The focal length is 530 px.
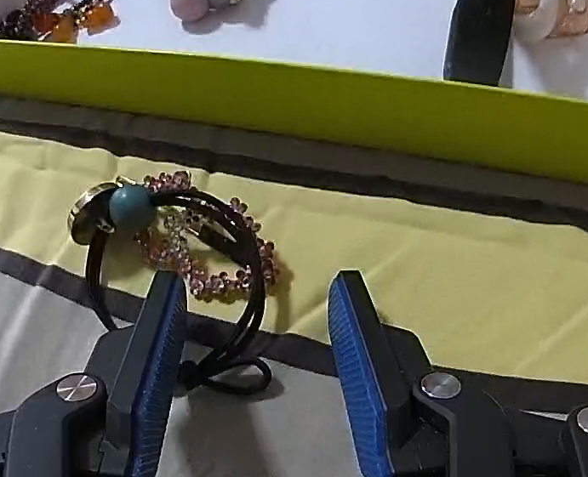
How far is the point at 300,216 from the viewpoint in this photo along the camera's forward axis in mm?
145

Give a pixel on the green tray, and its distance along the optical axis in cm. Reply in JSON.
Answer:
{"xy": [300, 105], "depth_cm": 14.2}

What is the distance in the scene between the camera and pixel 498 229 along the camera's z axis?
0.135m

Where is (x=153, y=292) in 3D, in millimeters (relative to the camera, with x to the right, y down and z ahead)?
(-29, 12, 108)

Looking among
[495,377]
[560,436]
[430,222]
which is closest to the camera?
[560,436]

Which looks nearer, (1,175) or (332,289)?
(332,289)

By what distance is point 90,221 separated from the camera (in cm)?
13.6

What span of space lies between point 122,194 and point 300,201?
49 mm

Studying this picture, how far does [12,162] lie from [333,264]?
0.390 ft

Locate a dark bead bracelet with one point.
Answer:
(58, 11)

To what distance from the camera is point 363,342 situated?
0.313 ft

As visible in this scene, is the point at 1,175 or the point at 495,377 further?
the point at 1,175

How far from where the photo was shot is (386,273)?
5.24 inches

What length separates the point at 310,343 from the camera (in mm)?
126

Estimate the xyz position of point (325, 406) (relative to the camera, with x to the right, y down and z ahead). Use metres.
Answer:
(0.008, 0.039, 0.118)

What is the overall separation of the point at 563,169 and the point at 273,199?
0.085 metres

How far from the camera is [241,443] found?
0.115 metres

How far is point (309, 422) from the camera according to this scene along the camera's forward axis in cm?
11.7

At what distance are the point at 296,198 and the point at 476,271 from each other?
54mm
